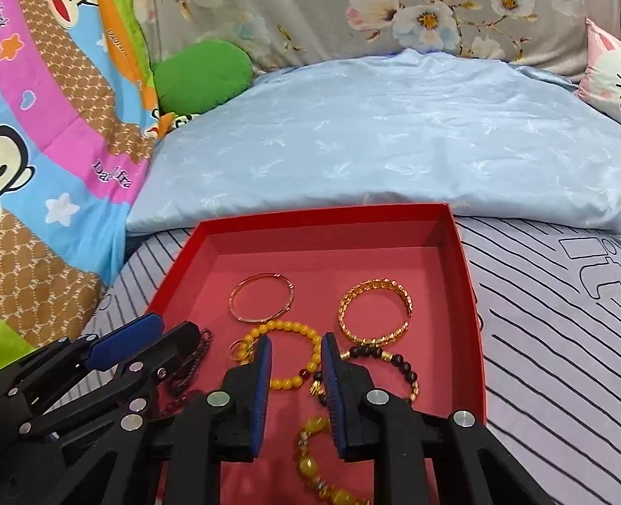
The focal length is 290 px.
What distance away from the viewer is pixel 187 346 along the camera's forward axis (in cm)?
13.7

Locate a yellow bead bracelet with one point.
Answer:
(288, 355)

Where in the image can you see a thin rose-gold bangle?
(263,298)

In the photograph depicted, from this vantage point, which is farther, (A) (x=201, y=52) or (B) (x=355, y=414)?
(A) (x=201, y=52)

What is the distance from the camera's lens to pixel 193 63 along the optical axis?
72.6cm

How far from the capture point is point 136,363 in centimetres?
9.9

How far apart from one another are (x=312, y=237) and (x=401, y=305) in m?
0.104

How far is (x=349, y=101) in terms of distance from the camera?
0.501 m

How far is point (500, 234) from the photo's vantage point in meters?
0.236

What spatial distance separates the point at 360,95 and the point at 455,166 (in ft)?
1.112

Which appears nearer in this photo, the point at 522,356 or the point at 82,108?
the point at 522,356

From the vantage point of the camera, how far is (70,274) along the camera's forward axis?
32.3cm

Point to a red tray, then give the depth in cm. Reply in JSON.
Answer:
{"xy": [468, 286], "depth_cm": 15.5}

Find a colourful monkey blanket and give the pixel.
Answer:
(15,148)

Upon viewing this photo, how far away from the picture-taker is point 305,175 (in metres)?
0.323

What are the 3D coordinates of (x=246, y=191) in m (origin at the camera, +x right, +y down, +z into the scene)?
(-0.075, -0.072, 0.325)

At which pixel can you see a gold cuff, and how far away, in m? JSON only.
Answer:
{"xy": [374, 307], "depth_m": 0.217}

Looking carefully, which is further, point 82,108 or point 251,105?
point 251,105

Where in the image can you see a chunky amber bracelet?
(324, 466)

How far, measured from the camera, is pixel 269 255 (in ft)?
0.941

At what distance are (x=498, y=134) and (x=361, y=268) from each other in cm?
30.4

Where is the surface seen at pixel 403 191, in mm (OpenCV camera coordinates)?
(90, -60, 264)

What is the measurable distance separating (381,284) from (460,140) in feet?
0.797
